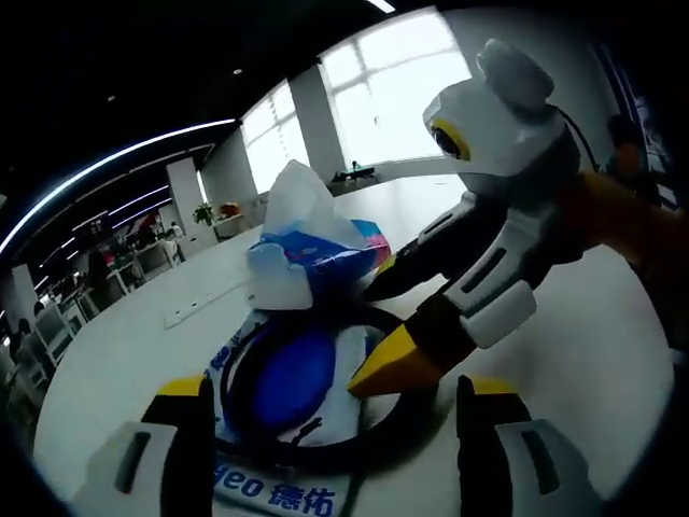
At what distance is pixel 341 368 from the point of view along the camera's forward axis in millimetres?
135

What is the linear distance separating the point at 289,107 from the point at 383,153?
1.746 m

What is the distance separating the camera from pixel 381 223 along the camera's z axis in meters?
0.503

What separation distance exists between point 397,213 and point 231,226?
9.569ft

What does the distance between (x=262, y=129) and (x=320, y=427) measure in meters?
4.224

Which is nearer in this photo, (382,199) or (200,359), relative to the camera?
(200,359)

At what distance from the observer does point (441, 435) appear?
89 millimetres

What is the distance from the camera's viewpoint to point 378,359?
10.1 cm

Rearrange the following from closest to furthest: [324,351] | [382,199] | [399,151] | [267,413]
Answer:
[267,413]
[324,351]
[382,199]
[399,151]

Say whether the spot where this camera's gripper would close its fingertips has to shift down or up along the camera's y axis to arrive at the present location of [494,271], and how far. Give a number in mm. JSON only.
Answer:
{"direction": "up", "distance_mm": 51}

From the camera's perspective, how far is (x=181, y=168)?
3767 mm

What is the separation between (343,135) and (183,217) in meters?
3.807

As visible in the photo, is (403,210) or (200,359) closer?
(200,359)

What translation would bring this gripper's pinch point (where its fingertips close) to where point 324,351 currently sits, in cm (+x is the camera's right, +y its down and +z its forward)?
(-0.9, 0.3, 2.5)

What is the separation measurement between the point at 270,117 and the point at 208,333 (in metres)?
3.888

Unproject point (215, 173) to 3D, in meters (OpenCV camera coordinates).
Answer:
(-3.088, -2.436, 4.588)

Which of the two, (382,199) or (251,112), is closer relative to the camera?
(382,199)

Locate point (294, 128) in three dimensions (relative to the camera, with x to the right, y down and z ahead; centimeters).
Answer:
(-68.7, -210.2, 278.2)

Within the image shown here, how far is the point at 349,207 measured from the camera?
2.674ft

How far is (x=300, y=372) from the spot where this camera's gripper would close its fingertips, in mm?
28

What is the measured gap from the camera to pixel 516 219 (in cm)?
7.9

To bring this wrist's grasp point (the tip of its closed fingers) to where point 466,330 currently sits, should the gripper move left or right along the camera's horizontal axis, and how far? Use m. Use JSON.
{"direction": "right", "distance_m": 0.052}

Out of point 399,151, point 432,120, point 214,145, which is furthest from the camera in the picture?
point 214,145

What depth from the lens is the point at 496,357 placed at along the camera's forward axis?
0.122 metres

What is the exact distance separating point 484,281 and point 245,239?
805 millimetres

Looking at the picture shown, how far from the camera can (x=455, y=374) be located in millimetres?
123

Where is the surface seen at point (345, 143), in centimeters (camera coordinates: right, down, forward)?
(4.0, -155.3, 242.0)
